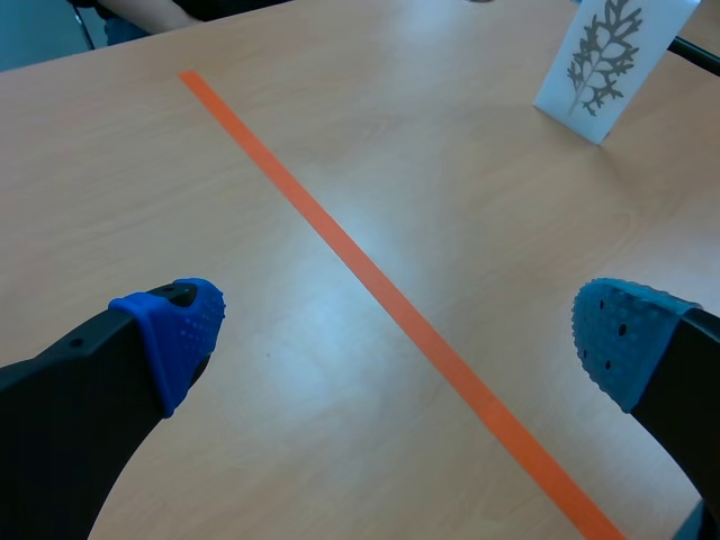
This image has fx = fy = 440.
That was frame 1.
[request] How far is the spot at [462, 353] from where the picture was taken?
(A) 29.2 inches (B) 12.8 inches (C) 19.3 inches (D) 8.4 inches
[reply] (B)
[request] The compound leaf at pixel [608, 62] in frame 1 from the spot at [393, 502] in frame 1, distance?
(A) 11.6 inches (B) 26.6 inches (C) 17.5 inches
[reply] (C)
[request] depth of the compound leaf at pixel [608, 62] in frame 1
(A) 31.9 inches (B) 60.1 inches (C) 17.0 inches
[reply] (C)
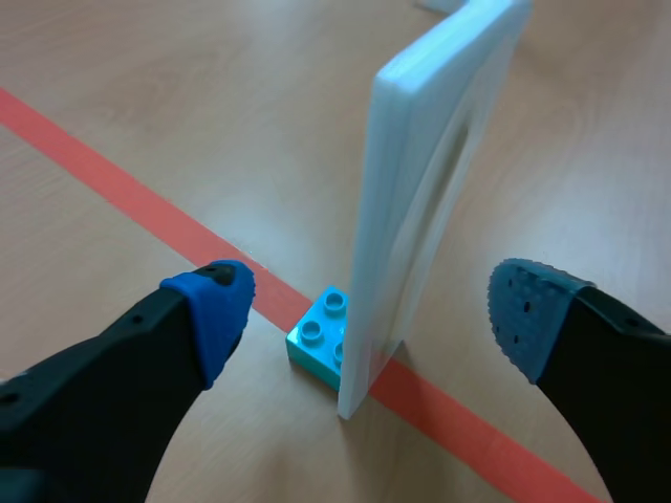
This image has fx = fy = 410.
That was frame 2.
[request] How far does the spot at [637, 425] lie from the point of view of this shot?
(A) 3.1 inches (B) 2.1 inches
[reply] (A)
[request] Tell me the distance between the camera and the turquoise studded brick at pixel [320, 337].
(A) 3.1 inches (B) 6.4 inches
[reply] (B)
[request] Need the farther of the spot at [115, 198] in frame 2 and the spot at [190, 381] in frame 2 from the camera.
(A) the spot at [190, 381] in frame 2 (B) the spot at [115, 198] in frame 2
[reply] (B)
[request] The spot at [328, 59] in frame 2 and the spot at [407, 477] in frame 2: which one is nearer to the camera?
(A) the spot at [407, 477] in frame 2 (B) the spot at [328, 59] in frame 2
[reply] (A)
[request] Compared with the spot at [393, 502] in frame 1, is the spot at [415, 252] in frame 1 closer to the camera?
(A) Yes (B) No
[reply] (B)
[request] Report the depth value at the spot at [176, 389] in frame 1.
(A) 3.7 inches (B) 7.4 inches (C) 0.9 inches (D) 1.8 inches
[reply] (A)
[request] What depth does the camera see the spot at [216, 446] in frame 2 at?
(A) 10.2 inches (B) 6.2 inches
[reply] (B)
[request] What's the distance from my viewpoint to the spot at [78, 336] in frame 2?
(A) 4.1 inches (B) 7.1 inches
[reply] (B)
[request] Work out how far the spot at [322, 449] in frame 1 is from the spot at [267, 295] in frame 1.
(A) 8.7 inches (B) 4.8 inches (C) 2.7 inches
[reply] (B)
